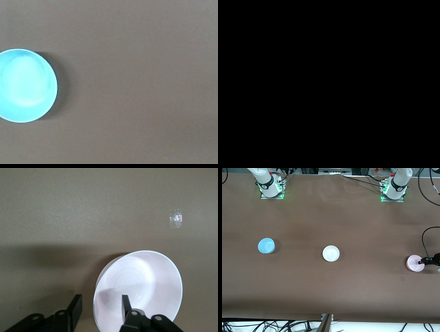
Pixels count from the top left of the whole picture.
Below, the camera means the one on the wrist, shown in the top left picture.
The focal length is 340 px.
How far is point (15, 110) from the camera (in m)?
0.565
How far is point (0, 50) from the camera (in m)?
0.569
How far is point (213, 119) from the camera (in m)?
0.584
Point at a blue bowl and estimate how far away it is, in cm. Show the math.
Pixel: (19, 85)
Edges: (19, 49), (19, 122)
Span in the image = 122 - 49 = 73 px
Actual span ≈ 11.8 cm
Distance = focal length · actual span / span in the image = 340 · 11.8 / 73 = 55.0 cm
